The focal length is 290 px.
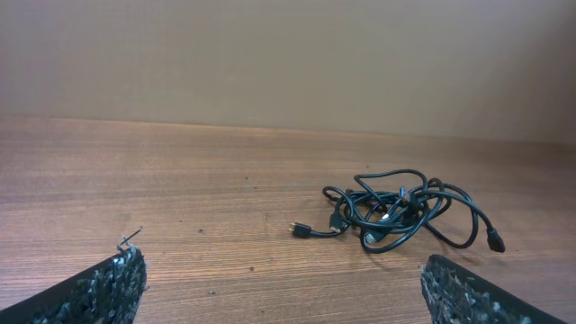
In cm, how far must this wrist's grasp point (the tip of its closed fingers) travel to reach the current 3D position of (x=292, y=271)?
23.2

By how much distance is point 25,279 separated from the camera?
0.860 ft

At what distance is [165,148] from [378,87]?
1.488 ft

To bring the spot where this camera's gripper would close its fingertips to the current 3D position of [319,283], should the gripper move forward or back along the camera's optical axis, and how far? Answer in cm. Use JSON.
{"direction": "forward", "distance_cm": 20.7}

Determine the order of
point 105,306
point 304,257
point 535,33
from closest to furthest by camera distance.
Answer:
1. point 105,306
2. point 304,257
3. point 535,33

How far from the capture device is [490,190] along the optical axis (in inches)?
20.93

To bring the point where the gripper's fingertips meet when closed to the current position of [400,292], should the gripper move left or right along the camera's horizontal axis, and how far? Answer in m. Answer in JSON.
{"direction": "right", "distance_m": 0.120}

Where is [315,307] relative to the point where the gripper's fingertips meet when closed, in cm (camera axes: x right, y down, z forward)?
(2.7, 10.5, 18.3)

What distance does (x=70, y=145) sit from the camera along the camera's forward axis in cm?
46.6

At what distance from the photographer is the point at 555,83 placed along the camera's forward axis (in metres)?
0.717

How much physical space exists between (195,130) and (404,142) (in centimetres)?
46.0

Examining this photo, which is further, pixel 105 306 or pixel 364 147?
pixel 364 147

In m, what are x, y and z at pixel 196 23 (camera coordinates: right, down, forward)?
(-0.162, -0.246, 0.512)

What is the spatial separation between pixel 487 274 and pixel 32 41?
0.757 metres

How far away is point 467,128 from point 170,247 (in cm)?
74.5

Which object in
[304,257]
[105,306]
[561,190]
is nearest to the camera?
[105,306]

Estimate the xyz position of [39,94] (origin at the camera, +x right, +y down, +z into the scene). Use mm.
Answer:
(-451, -123, 522)

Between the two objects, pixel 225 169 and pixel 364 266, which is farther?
pixel 225 169

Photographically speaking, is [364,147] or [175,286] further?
[364,147]

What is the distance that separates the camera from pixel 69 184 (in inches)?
15.01

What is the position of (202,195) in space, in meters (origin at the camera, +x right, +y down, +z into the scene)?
(-0.119, 0.045, 0.402)

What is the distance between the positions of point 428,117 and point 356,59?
0.811 ft

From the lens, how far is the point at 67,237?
12.16 inches

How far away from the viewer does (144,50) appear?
20.43 inches

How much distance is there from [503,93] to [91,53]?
35.14 inches

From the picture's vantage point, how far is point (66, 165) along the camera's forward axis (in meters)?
0.417

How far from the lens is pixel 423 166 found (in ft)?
1.894
